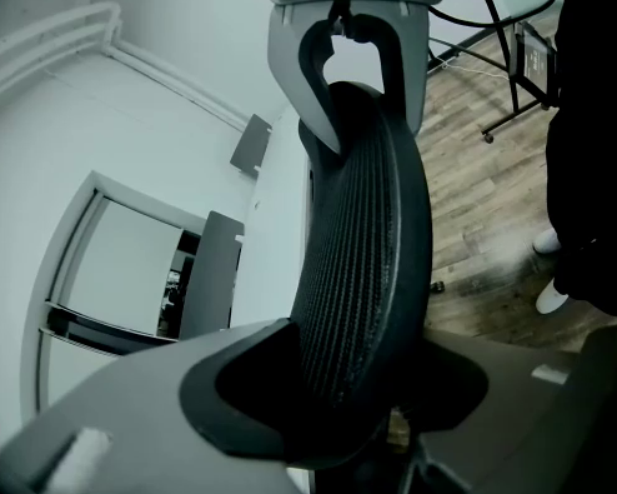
(1) Which one is more in the foreground, point 182,211 or point 209,178?
Solution: point 182,211
(2) Which one is more in the foreground, point 259,215 or point 262,160?
Solution: point 259,215
(3) Which one is more in the foreground, point 434,95 or point 466,99?
Solution: point 466,99
(4) Point 245,181: less than 3 m from camera? Return a boolean.
Solution: true
(5) how far is point 434,95 from point 245,181 in real life
(Unit: metres)
Solution: 2.0 m
(6) Compute the norm of the vector from point 466,99 to point 262,160. (Unit: metres)
Solution: 1.9 m
